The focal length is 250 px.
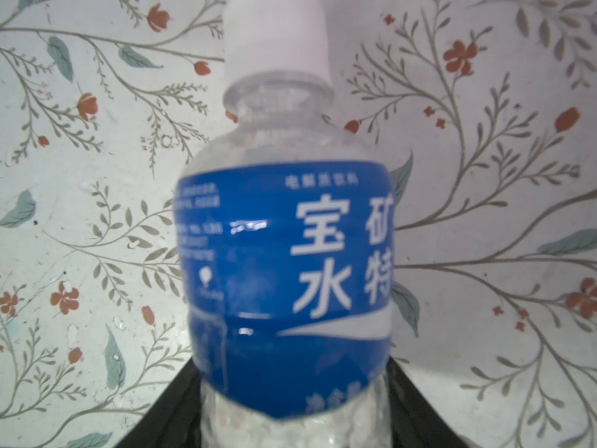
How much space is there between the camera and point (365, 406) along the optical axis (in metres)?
0.066

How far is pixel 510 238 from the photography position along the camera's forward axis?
109 mm

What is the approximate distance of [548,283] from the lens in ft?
0.356

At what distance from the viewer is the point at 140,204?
12.4 cm

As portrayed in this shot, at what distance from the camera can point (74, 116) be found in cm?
12.4

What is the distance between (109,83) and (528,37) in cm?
18.9

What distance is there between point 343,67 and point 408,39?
0.094ft

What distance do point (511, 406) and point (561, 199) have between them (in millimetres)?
86

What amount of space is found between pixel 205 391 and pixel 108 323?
100 millimetres

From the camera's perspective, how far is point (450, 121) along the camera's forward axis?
4.23 inches

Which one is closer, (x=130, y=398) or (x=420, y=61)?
(x=420, y=61)

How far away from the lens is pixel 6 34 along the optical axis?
0.125 metres

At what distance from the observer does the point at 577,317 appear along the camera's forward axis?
0.356ft

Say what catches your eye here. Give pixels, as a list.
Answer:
- upright blue-label bottle (283, 252)

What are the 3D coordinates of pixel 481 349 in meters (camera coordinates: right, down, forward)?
(0.080, 0.051, 0.113)

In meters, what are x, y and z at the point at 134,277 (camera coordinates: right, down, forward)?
(-0.085, 0.026, 0.127)
